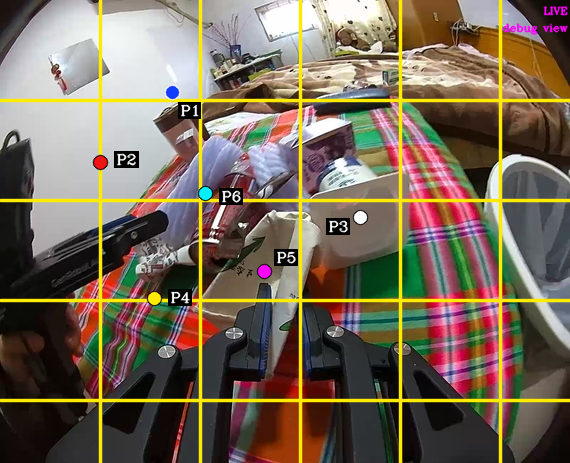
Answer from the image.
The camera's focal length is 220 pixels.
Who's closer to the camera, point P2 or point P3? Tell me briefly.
Point P3, it seems.
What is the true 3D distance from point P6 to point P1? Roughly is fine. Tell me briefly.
They're about 192 centimetres apart.
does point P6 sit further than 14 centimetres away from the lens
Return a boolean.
True
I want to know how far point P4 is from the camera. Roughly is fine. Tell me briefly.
20 centimetres.
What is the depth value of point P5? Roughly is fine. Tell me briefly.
I'd estimate 13 centimetres.
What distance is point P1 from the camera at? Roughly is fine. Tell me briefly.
The depth is 142 centimetres.
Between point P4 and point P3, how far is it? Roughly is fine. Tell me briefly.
Roughly 21 centimetres.
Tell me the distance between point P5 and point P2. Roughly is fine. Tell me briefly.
approx 140 centimetres
